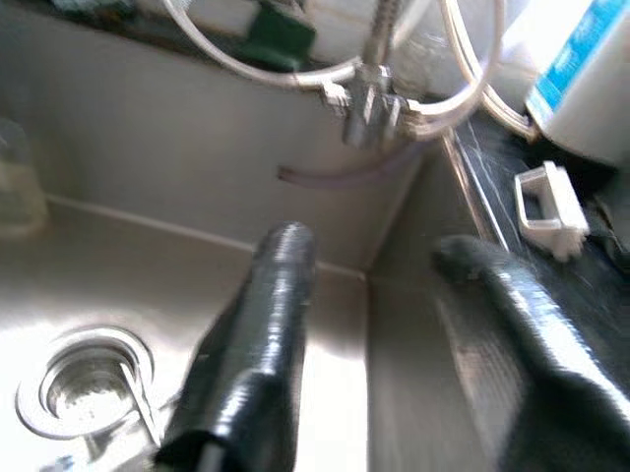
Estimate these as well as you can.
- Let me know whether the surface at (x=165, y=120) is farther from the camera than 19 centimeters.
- Yes
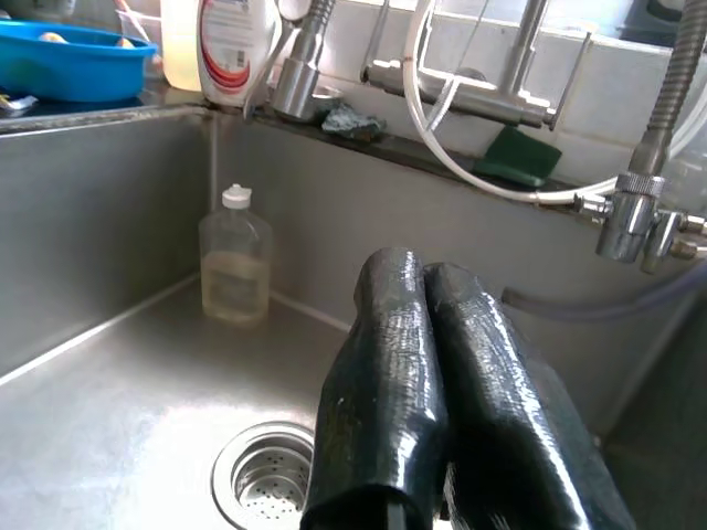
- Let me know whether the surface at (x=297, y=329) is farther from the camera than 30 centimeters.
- Yes
